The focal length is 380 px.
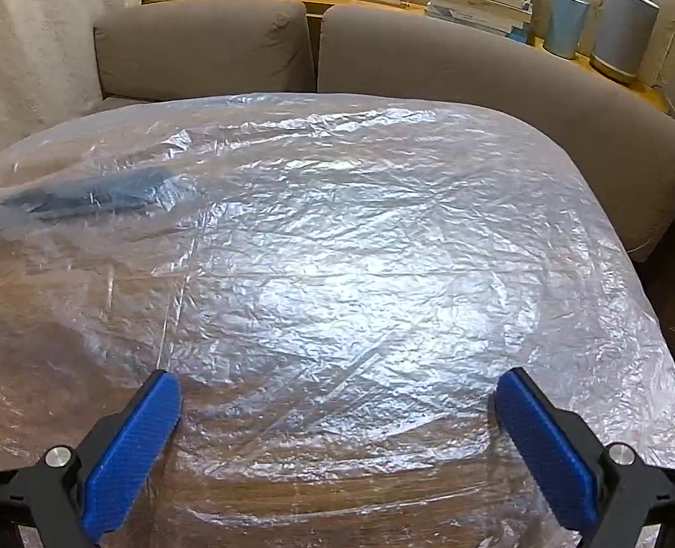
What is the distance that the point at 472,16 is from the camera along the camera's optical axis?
68.6cm

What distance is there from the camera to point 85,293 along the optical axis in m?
0.124

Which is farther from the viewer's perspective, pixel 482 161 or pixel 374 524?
pixel 482 161

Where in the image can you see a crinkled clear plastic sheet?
(361, 257)

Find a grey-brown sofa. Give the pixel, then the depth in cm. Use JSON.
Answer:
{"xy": [423, 52], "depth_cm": 66.6}

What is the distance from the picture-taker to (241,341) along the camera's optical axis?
0.114m

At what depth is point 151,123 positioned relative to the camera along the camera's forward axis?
7.33 inches

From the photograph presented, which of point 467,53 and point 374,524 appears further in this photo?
point 467,53

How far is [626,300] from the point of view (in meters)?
0.118

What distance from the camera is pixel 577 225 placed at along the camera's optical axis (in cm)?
14.0

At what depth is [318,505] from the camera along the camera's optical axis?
0.086 meters

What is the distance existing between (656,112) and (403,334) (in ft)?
2.670

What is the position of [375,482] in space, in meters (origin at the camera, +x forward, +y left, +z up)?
(0.090, -0.010, -0.055)

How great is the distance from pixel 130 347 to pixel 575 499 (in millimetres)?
131

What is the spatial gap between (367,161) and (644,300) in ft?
0.438

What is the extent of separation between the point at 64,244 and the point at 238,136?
98 millimetres

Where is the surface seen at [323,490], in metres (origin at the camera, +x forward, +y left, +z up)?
(0.089, 0.004, -0.057)

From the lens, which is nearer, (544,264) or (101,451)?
(101,451)

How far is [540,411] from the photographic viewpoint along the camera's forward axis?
0.258 ft
